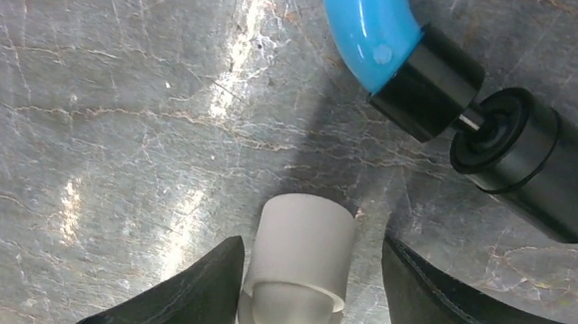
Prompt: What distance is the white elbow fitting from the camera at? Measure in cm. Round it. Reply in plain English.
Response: It's 12 cm away.

